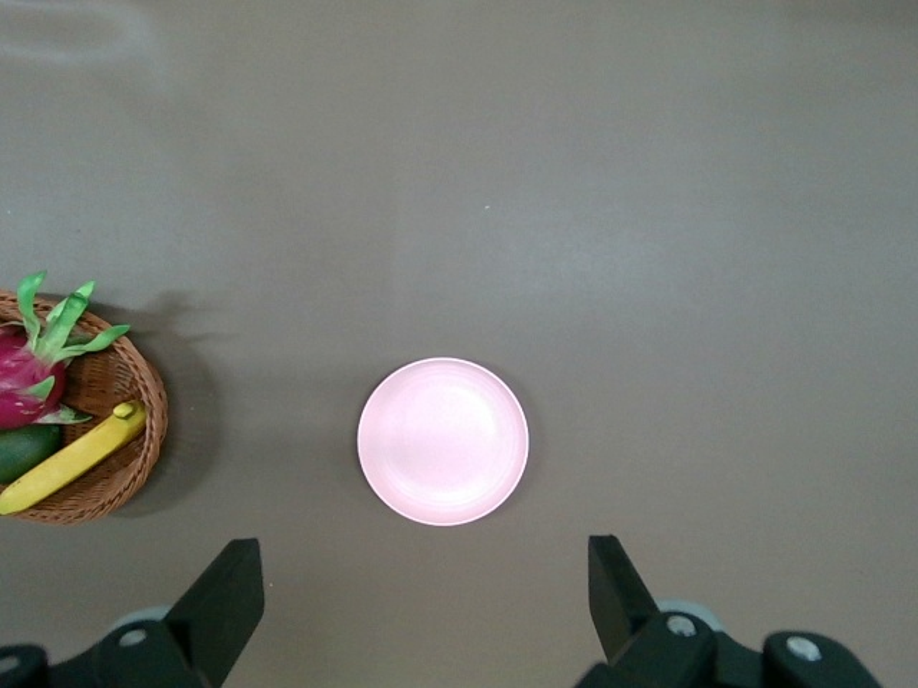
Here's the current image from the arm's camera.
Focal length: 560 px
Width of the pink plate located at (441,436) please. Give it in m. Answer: 0.196
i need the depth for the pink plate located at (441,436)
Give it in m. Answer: 0.654
